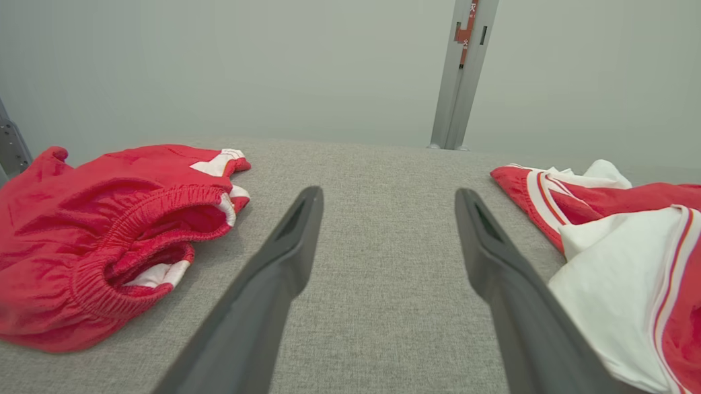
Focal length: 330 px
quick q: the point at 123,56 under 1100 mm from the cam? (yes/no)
yes
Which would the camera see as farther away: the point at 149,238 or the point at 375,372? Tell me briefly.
The more distant is the point at 149,238.
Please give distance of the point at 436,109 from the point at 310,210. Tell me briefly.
I get 651 mm.
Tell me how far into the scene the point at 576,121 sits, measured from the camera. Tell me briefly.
Depth: 678 mm.
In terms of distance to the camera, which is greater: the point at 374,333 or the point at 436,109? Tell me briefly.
The farther one is the point at 436,109.
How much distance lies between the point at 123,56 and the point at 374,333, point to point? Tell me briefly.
Just about 740 mm.
